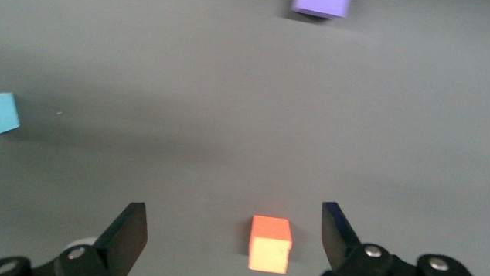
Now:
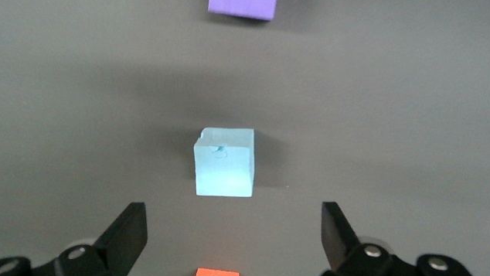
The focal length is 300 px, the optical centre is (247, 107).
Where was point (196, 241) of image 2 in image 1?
[255, 192]
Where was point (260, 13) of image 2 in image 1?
[334, 12]
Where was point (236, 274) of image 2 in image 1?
[286, 221]
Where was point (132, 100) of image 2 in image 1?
[219, 74]
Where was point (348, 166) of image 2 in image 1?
[378, 132]
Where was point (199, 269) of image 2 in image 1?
[255, 216]
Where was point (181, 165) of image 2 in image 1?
[251, 128]
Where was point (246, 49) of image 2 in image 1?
[311, 40]
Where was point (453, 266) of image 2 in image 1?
on the gripper
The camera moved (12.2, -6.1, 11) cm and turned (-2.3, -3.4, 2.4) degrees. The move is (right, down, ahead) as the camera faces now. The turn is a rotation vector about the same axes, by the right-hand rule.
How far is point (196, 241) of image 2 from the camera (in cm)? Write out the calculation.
In image 1: (255, 192)
Lens distortion: small
Corrected for the turn = (255, 192) rotated by (2.3, 3.4, -2.4) degrees = (276, 179)
Shift in x = 276 - 196 = 80 px
Pixels from centre = 276 - 247 = 29 px
Depth = (focal length * move right - pixels from centre * move ahead) / shift = (300 * 12.2 - 29 * 11) / 80 = (3660 - 319) / 80 = 3341 / 80 = 41.8 cm
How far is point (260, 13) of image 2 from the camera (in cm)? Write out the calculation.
In image 1: (334, 12)
Lens distortion: small
Corrected for the turn = (334, 12) rotated by (2.3, 3.4, -2.4) degrees = (351, -7)
Shift in x = 351 - 260 = 91 px
Pixels from centre = 351 - 247 = 104 px
Depth = (focal length * move right - pixels from centre * move ahead) / shift = (300 * 12.2 - 104 * 11) / 91 = (3660 - 1144) / 91 = 2516 / 91 = 27.6 cm
